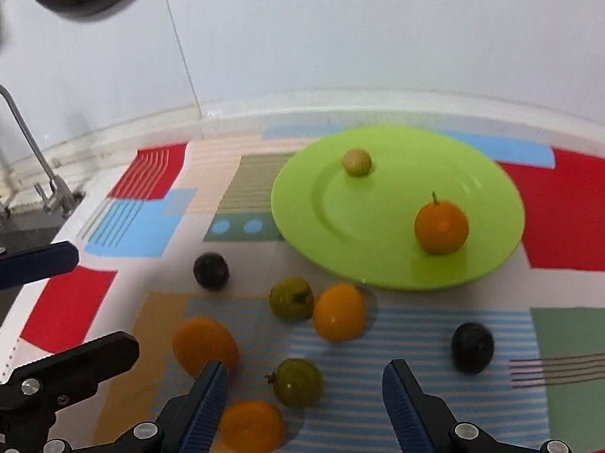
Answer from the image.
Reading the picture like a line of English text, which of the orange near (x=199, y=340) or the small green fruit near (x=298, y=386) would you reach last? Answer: the small green fruit
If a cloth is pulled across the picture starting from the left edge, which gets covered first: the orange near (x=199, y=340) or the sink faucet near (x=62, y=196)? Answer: the sink faucet
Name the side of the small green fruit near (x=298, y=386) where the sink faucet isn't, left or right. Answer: right
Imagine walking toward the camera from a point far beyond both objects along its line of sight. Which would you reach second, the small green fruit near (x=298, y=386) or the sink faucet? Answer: the small green fruit
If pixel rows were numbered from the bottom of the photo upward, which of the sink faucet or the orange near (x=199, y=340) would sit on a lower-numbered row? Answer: the orange
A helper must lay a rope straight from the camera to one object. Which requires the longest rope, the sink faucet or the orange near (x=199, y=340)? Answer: the sink faucet
